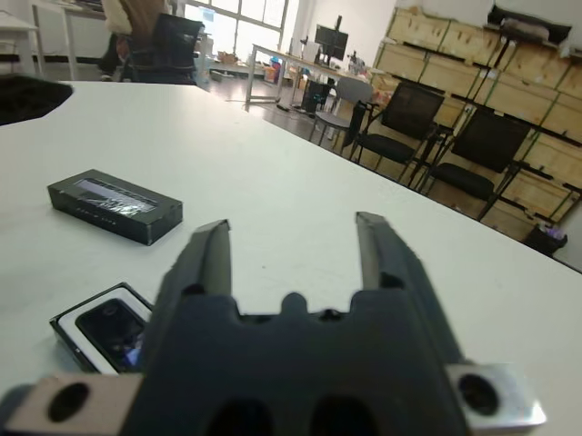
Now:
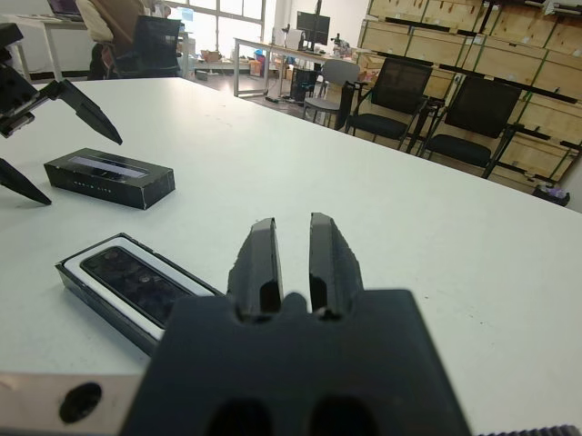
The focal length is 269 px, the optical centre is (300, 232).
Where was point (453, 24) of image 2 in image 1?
[468, 56]
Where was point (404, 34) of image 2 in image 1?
[419, 60]
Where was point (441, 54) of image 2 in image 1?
[454, 83]
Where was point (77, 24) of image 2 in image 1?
[97, 13]
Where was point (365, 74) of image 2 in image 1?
[377, 94]
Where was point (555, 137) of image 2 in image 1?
[558, 178]
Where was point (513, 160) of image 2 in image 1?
[515, 196]
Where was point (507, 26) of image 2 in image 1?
[522, 64]
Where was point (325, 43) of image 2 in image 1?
[341, 58]
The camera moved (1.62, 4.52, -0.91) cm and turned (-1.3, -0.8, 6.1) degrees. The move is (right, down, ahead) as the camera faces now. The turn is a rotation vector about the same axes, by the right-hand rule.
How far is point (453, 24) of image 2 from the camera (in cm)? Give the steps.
Same point in image 1: (468, 56)
Lens distortion: small
With the camera's turn undone = (468, 56) rotated by (1.3, 0.8, -6.1) degrees = (455, 28)
Shift in y = 28 - 24 = 4 px, too small to triangulate
Estimated depth ~ 218.1 cm
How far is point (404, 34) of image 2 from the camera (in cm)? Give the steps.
Same point in image 1: (419, 60)
Lens distortion: small
With the camera's turn undone = (419, 60) rotated by (1.3, 0.8, -6.1) degrees = (406, 38)
Shift in y = 38 - 34 = 4 px, too small to triangulate
Estimated depth ~ 239.1 cm
